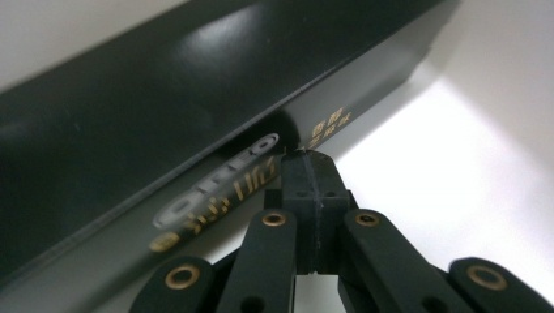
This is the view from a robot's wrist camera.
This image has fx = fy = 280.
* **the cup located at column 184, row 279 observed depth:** no cup in view
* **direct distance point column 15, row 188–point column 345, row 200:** 0.088 m
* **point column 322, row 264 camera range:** 0.081 m
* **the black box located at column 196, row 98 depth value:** 0.100 m
